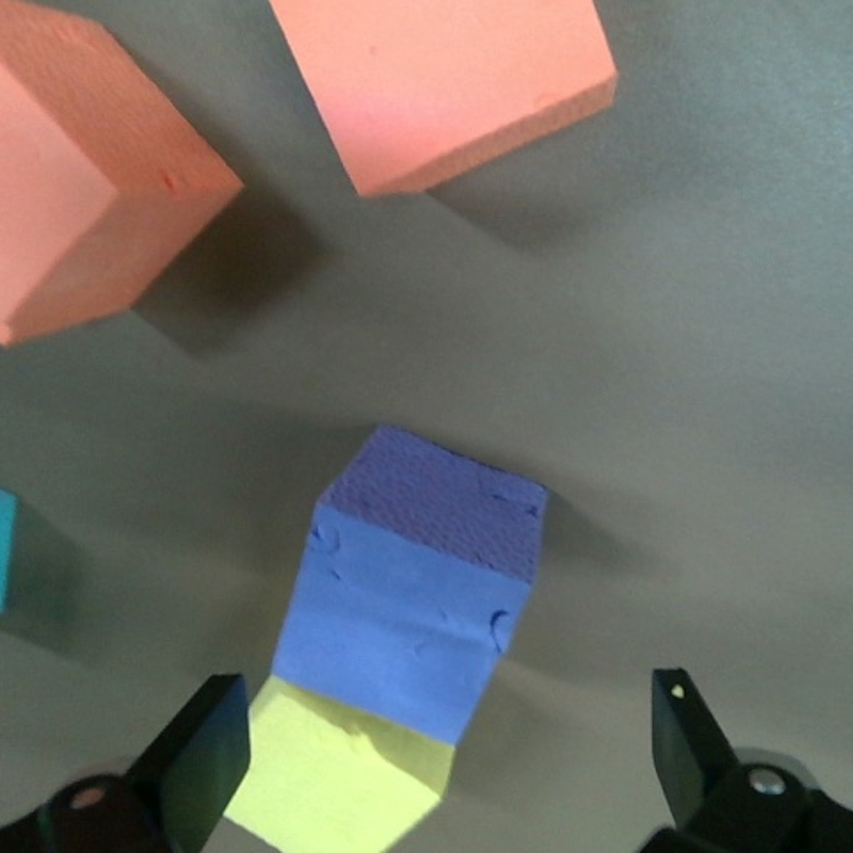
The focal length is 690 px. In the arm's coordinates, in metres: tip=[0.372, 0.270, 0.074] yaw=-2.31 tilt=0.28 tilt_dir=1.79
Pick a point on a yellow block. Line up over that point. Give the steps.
Yellow block: at (340, 781)
Where the gripper would land: (468, 623)
Error right in the picture ≈ -0.039 m
Error up in the picture ≈ -0.056 m
Picture right, in the arm's axes = (cos(yaw), sin(yaw)) = (cos(-2.31), sin(-2.31)) = (-0.674, -0.739)
Picture up, in the arm's axes = (-sin(yaw), cos(yaw)) = (0.739, -0.674)
Move = error right * picture right + error up * picture up = -0.039 * (-0.674, -0.739) + (-0.056) * (0.739, -0.674) = (-0.015, 0.067) m
New position = tip + move = (0.372, 0.270) + (-0.015, 0.067) = (0.357, 0.337) m
Length of the move = sqrt((-0.015)^2 + 0.067^2) = 0.069 m
Already lined up (within 0.02 m)? 0.069 >= 0.02, so no
